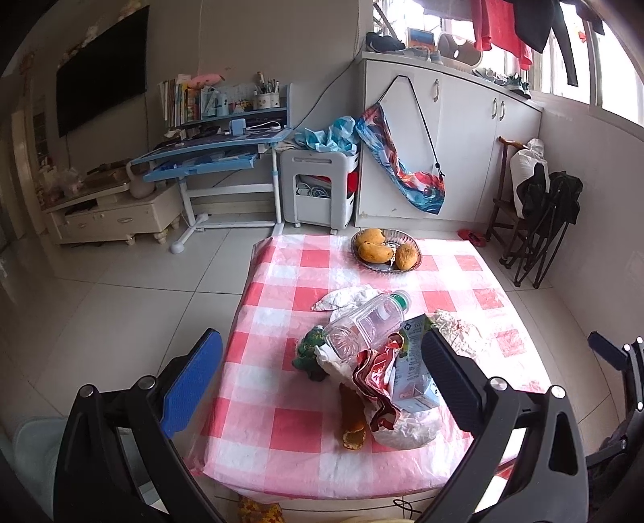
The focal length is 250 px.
Input: Find out if the blue desk at (217,153) is farther than 60 cm from the camera
Output: Yes
Input: How far would I have to move to get from point (121,248) to the point at (310,350) in a straight line? Use cm. Reply in plain English.
Output: About 169.9 cm, straight-line.
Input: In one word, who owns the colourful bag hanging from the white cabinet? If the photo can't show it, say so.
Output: Unknown
Input: the depth at the light blue carton at (414,381)? Use cm. Reply in plain English.
Output: I'd estimate 23.9 cm.
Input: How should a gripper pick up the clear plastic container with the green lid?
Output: Grip it gently around its sides so the thin plastic doesn't get crushed.
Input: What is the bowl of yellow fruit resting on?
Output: The table with the checked cloth
